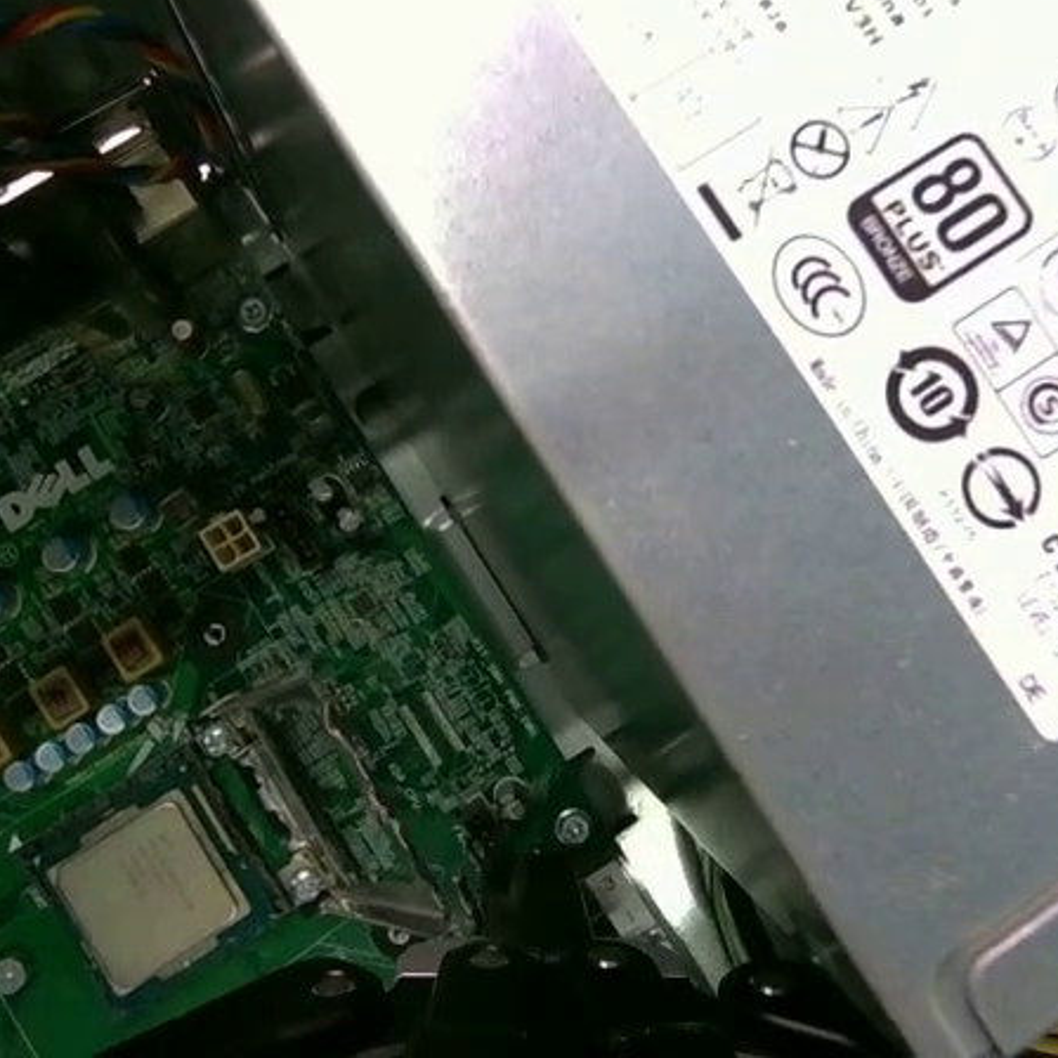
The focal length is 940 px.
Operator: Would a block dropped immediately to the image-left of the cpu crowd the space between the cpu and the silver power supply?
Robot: no
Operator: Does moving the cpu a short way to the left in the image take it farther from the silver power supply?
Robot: yes
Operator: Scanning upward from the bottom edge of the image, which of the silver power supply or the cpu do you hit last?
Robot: the silver power supply
